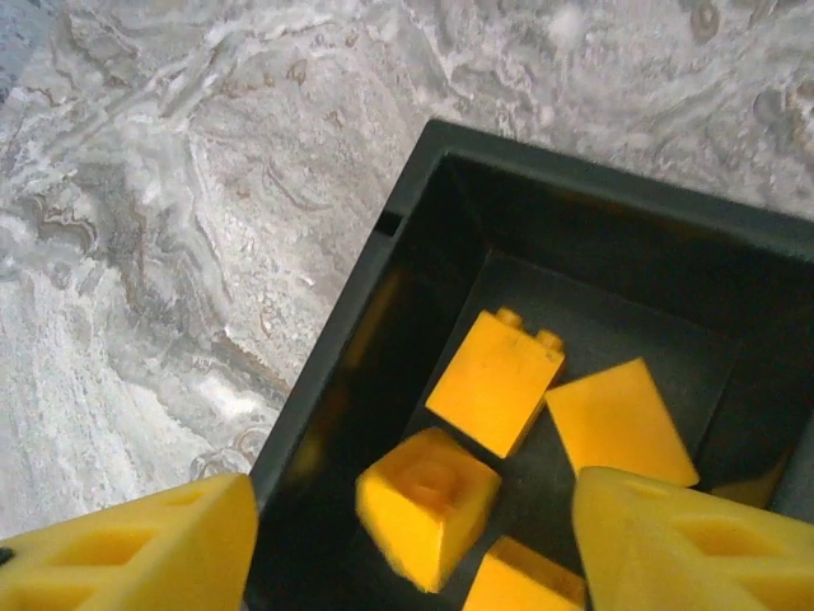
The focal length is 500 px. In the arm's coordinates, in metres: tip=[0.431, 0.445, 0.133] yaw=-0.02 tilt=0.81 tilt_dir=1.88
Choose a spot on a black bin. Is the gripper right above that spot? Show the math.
Black bin: pixel (382, 255)
Spot straight below the gripper: (495, 481)
Offset right in the image ≈ -0.017 m
Offset up in the image ≈ 0.061 m
Image right, in the arm's axes = (cos(yaw), sin(yaw)) = (cos(-0.02), sin(-0.02)) = (1.000, -0.020)
Image up, in the arm's axes = (-sin(yaw), cos(yaw)) = (0.020, 1.000)
Move = offset right × image right + offset up × image up = -0.017 × (1.000, -0.020) + 0.061 × (0.020, 1.000) = (-0.016, 0.061) m
Target = tip + move = (0.431, 0.445) + (-0.016, 0.061) = (0.415, 0.506) m
Distance to move = √((-0.016)² + 0.061²) = 0.063 m
Lined up (within 0.02 m)? 0.063 ≥ 0.02, so no
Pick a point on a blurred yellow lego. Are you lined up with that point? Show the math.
Blurred yellow lego: pixel (426, 503)
Spot straight below the gripper: (495, 481)
Offset right in the image ≈ -0.017 m
Offset up in the image ≈ -0.006 m
Image right, in the arm's axes = (cos(yaw), sin(yaw)) = (cos(-0.02), sin(-0.02)) = (1.000, -0.020)
Image up, in the arm's axes = (-sin(yaw), cos(yaw)) = (0.020, 1.000)
Move = offset right × image right + offset up × image up = -0.017 × (1.000, -0.020) + (-0.006) × (0.020, 1.000) = (-0.017, -0.006) m
Target = tip + move = (0.431, 0.445) + (-0.017, -0.006) = (0.414, 0.439) m
Distance to move = √((-0.017)² + (-0.006)²) = 0.018 m
Lined up (within 0.02 m)? 0.018 < 0.02, so yes
